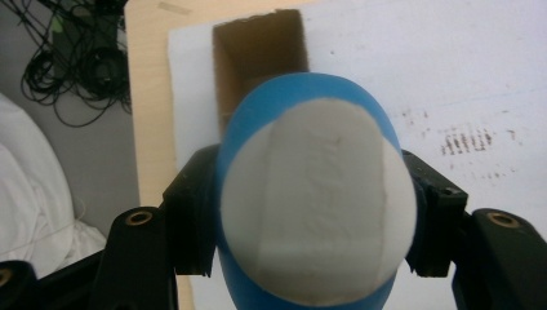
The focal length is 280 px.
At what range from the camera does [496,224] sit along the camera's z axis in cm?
6.9

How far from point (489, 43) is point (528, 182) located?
0.213m

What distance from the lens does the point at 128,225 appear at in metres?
0.070

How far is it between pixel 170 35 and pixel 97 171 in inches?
37.60

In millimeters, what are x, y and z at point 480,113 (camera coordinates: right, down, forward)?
(308, -63, 414)

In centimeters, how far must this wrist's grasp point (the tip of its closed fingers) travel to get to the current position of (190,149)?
38.5

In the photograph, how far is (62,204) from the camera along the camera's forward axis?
117.9 cm

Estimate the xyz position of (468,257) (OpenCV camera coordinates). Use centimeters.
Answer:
(4.9, 2.6, 6.9)

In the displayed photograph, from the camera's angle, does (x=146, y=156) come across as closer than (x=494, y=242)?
No

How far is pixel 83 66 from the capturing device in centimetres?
116.5

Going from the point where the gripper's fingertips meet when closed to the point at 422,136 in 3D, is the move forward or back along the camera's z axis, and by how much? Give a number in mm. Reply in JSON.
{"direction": "forward", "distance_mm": 307}

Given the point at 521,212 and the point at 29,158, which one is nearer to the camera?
the point at 521,212

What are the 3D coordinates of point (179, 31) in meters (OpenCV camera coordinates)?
(-0.166, -0.218, 0.491)

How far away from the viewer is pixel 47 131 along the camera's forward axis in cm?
124.9

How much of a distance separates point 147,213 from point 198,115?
0.416 metres

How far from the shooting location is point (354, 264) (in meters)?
0.060

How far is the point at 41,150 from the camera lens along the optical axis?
1222 mm

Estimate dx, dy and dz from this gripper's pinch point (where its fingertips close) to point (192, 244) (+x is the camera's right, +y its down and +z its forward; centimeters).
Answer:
(-3.1, 1.7, -3.8)

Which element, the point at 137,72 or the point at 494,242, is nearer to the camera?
the point at 494,242

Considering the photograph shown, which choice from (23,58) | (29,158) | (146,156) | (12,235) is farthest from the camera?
(23,58)

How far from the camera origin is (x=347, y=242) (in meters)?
0.061

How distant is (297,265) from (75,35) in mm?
1473

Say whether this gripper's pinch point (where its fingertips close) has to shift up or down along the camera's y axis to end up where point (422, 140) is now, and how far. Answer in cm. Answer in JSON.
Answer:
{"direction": "up", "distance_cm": 3.0}

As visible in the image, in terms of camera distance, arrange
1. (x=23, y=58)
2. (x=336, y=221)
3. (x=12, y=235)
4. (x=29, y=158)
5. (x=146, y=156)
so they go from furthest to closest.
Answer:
(x=23, y=58) > (x=29, y=158) > (x=12, y=235) > (x=146, y=156) > (x=336, y=221)

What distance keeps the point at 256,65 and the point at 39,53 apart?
4.467 ft

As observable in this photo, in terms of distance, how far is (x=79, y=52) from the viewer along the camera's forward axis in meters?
1.163

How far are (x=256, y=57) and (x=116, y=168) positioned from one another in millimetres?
1048
